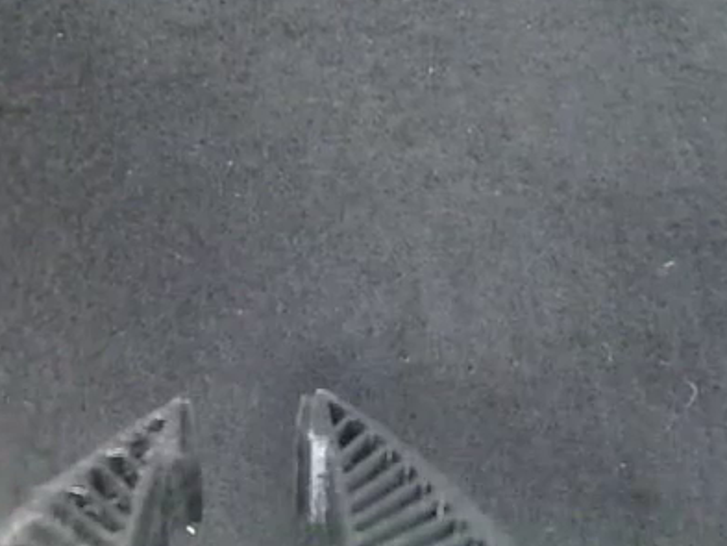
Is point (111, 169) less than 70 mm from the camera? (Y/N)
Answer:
N
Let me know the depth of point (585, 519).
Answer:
165 mm
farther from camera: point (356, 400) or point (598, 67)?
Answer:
point (598, 67)
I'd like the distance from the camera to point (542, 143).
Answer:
186 mm
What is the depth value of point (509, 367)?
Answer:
171 mm
